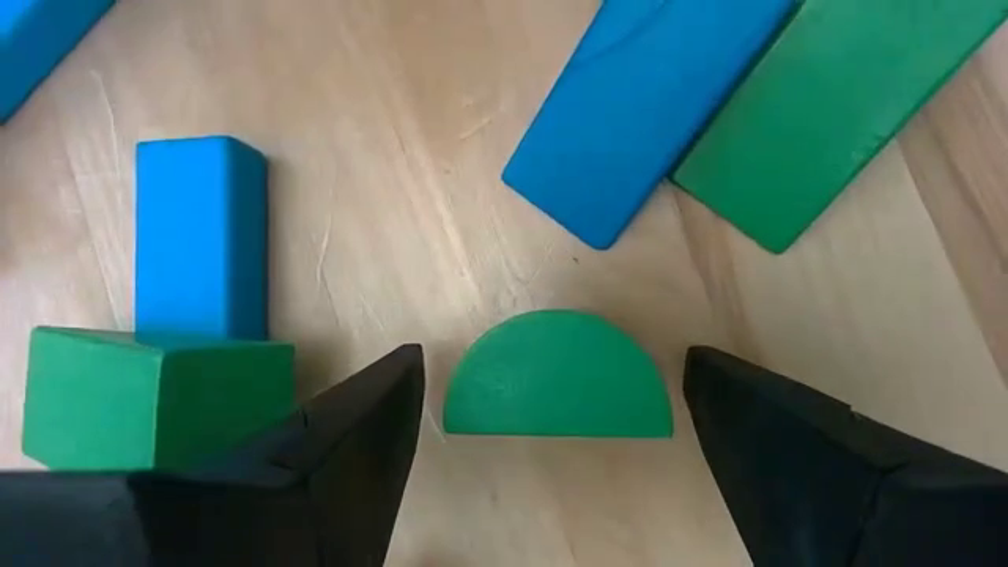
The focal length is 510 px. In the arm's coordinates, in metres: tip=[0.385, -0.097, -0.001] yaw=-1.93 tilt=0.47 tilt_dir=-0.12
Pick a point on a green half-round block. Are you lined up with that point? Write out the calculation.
Green half-round block: pixel (559, 380)
Going straight down, the gripper lands at: (555, 378)
Gap right in the image ≈ 0.001 m
Gap up in the image ≈ 0.001 m
Image right, in the arm's axes = (cos(yaw), sin(yaw)) = (cos(-1.93), sin(-1.93)) = (-0.352, -0.936)
Image up, in the arm's axes = (-sin(yaw), cos(yaw)) = (0.936, -0.352)
Move = gap right × image right + gap up × image up = 0.001 × (-0.352, -0.936) + 0.001 × (0.936, -0.352) = (0.001, -0.001) m
New position = tip + move = (0.385, -0.097) + (0.001, -0.001) = (0.386, -0.098) m
Length of the move = √(0.001² + (-0.001)²) = 0.001 m
Lined up (within 0.02 m)? 0.001 < 0.02, so yes
